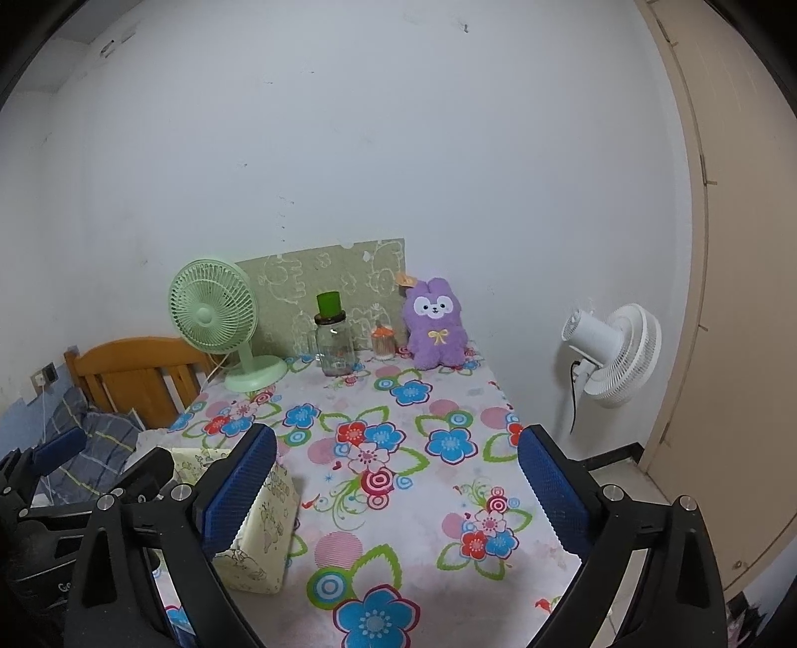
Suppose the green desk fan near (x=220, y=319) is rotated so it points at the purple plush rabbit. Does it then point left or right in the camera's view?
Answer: right
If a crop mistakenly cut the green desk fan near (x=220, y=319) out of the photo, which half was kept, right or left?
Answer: right
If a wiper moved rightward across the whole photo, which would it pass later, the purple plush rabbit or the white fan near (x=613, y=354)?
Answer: the white fan
